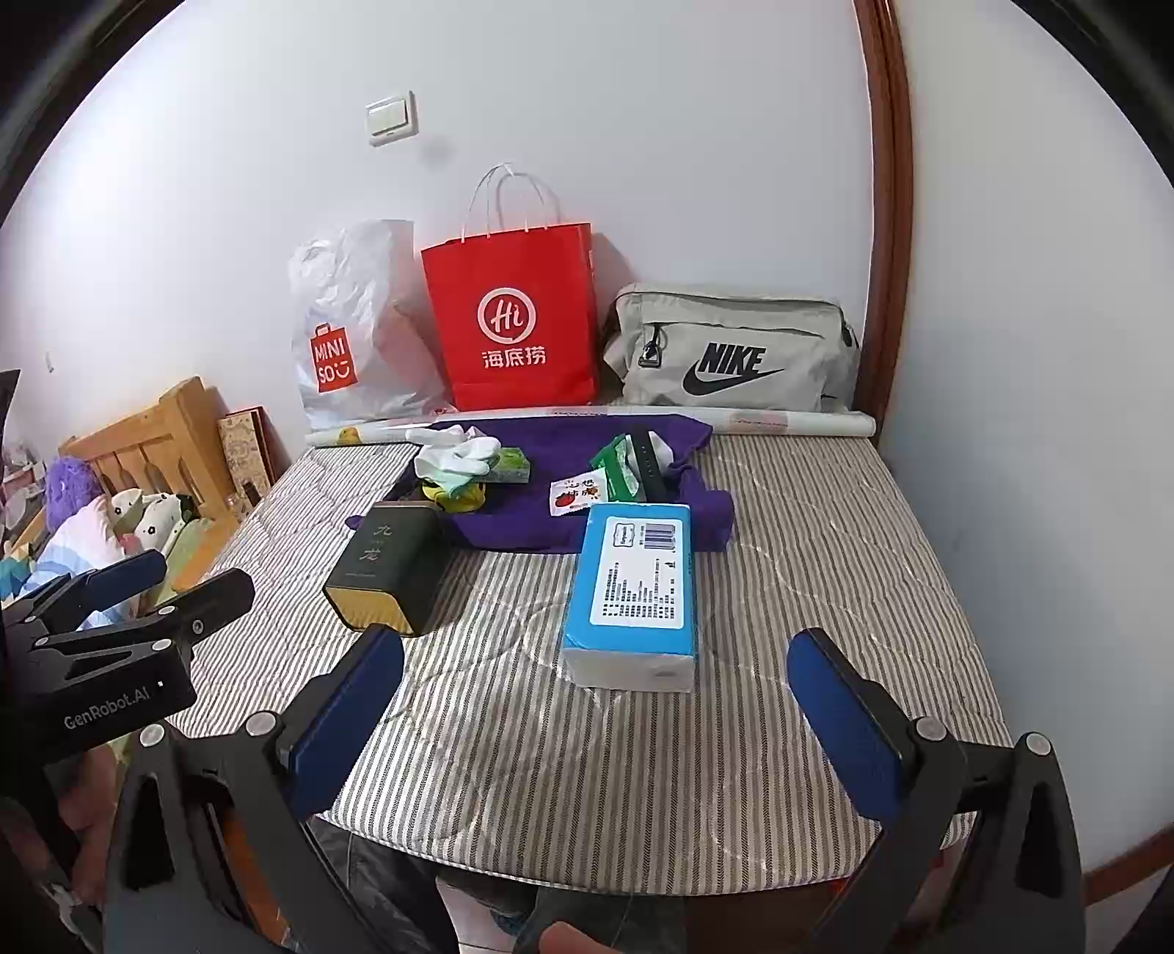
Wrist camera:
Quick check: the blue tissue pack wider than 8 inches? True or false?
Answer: false
